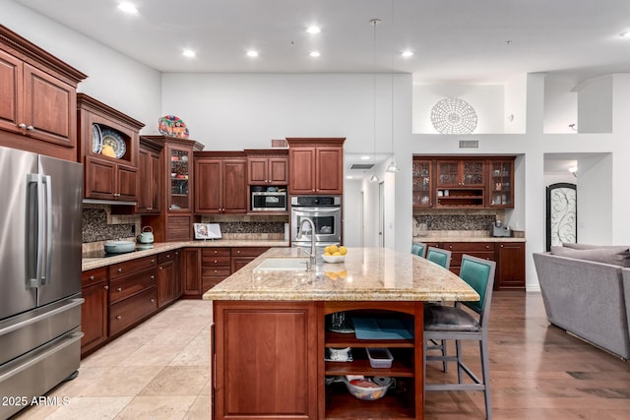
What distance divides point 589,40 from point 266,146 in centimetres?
471

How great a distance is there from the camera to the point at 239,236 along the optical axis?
532cm

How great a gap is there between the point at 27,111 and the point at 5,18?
176 centimetres

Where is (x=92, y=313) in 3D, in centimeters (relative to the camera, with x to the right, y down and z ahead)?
(-199, 92, 284)

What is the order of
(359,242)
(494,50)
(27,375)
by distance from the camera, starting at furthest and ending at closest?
(359,242), (494,50), (27,375)

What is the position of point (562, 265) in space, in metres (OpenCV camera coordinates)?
(2.49, 0.55, 3.20)

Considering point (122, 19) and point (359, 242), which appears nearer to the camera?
point (122, 19)

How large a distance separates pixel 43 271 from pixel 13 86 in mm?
1256

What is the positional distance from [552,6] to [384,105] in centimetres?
236

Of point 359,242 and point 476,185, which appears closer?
point 476,185

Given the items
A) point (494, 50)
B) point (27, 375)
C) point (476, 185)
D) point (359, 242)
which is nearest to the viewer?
point (27, 375)

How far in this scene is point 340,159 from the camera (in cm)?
477

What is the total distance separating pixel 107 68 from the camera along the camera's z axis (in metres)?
4.20

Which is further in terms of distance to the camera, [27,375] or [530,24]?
[530,24]

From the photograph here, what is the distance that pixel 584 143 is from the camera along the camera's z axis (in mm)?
5277

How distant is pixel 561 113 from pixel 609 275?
6.08 meters

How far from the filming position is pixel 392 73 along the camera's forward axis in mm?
5246

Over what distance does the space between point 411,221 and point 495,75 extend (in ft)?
9.35

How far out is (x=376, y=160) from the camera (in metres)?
6.00

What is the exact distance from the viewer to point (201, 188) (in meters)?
5.00

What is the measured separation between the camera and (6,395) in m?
1.88

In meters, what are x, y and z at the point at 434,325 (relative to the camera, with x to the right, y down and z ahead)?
(0.75, 0.72, 1.98)

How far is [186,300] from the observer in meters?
4.74
